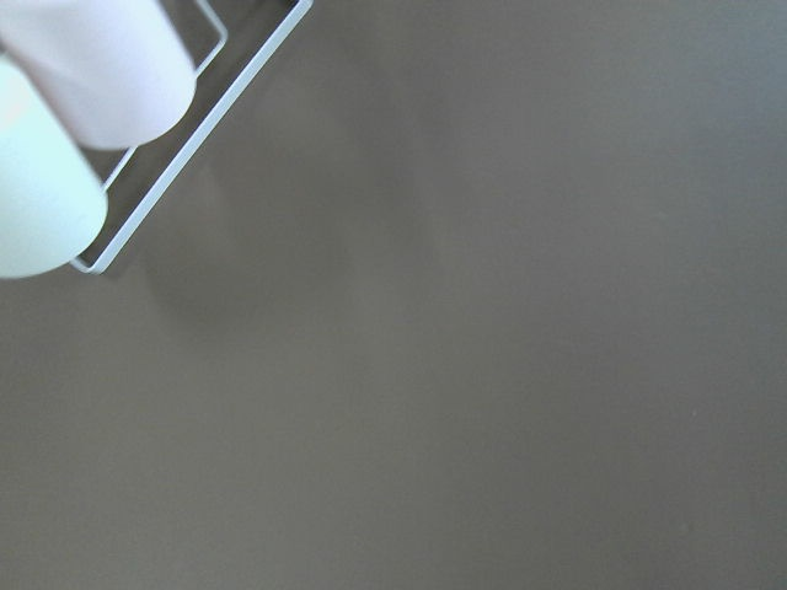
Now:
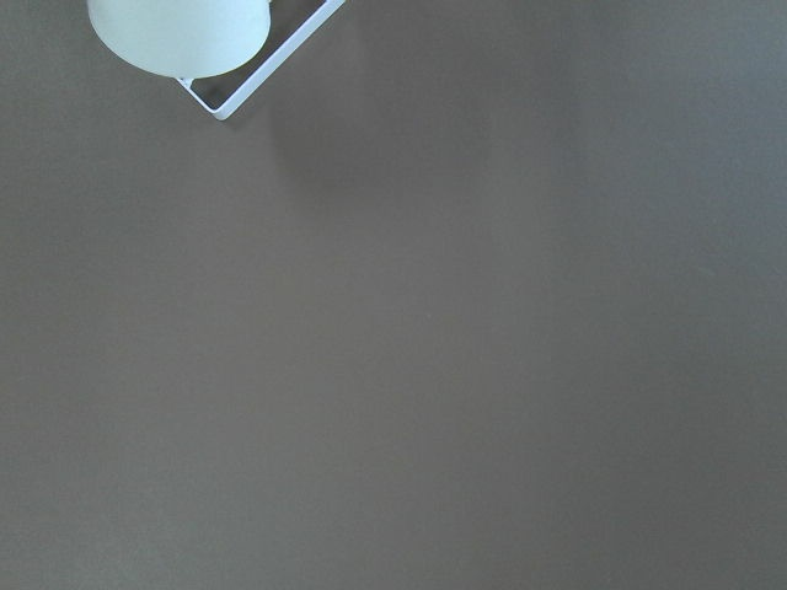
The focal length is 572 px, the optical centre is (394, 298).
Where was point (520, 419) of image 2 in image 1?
out of view
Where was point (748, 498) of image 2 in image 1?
out of view
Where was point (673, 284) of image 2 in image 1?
[407, 458]
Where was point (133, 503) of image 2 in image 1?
out of view
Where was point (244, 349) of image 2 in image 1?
out of view
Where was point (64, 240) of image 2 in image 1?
out of view
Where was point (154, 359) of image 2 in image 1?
out of view
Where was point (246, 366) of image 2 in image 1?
out of view
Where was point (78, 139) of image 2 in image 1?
out of view
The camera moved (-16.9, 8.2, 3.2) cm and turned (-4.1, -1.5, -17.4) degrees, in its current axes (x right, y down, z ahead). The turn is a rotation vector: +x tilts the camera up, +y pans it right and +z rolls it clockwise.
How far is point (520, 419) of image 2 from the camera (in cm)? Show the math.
Match in image 1: out of view, so can't triangulate
Depth ≈ 33.0 cm
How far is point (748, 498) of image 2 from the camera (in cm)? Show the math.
Match in image 1: out of view, so can't triangulate
Depth ≈ 33.0 cm
